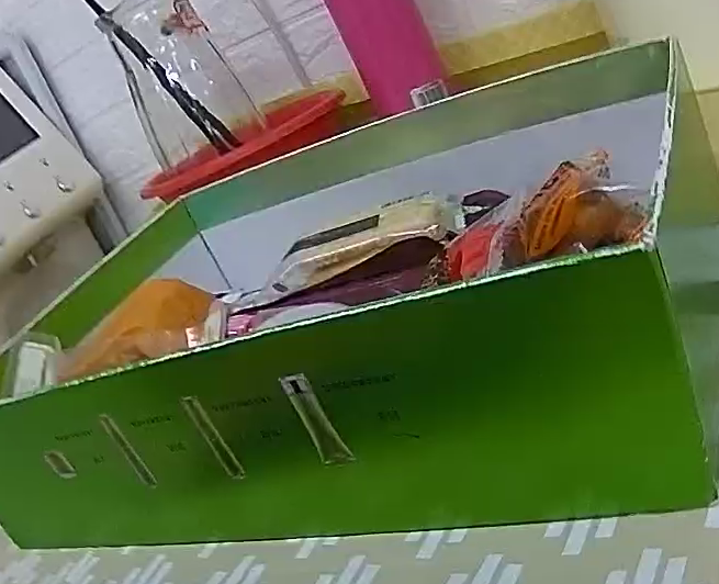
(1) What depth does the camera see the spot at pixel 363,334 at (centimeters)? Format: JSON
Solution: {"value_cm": 18.6}
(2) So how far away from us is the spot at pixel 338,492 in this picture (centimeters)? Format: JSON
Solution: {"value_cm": 21.8}
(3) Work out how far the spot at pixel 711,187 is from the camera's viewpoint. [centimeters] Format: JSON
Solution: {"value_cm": 27.9}
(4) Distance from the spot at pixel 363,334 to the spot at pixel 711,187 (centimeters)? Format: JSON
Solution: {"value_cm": 16.5}
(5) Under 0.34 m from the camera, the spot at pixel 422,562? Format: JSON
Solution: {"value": true}
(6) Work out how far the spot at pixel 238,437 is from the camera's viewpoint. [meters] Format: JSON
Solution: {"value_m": 0.221}
